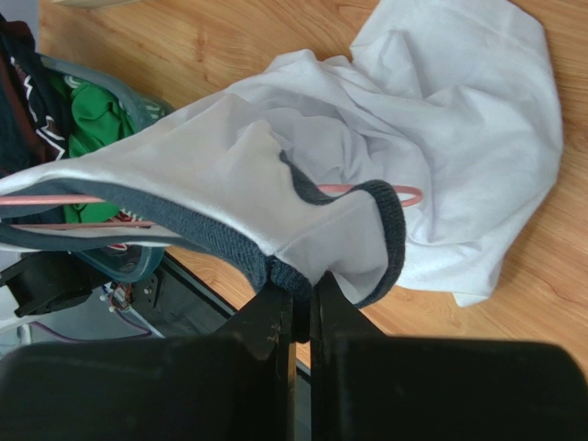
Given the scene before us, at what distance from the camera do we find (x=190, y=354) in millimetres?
34

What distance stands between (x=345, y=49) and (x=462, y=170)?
152 mm

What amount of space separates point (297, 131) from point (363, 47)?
0.304 feet

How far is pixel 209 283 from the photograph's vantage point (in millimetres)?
545

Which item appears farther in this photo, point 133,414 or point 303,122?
point 303,122

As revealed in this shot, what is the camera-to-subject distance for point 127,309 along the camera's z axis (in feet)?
2.18

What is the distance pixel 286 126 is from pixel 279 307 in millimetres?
255

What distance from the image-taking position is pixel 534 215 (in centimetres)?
30.5

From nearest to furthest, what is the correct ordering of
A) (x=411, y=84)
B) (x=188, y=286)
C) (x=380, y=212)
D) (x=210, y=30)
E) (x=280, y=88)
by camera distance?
(x=380, y=212) < (x=411, y=84) < (x=280, y=88) < (x=210, y=30) < (x=188, y=286)

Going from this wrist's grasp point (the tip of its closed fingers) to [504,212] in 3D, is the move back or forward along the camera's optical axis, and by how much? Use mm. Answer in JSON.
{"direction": "forward", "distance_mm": 132}

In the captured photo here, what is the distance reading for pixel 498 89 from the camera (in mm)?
282

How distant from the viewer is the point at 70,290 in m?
0.52

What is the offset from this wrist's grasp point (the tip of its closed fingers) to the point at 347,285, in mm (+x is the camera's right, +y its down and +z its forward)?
(13, 5, -19)

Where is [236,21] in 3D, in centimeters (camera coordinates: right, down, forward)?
(-5.9, -20.5, 40.6)

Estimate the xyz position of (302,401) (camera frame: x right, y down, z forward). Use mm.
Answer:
(2, 47, 103)

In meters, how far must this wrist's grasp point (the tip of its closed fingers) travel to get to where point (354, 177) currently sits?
0.20

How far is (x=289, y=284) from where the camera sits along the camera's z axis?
0.352ft

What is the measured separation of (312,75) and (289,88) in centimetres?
2.2

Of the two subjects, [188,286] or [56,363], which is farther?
[188,286]

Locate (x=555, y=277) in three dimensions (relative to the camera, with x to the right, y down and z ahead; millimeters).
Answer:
(211, 46, 309)

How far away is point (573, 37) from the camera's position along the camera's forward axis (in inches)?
10.30

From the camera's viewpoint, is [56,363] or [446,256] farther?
[446,256]

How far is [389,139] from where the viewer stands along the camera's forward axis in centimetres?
31.7

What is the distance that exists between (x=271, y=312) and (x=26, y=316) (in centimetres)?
54.4

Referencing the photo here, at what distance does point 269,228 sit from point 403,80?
244mm

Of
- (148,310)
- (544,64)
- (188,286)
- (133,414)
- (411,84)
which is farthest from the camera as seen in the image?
(148,310)

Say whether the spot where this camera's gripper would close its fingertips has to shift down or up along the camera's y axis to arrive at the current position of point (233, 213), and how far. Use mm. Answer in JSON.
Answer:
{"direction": "up", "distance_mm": 19}
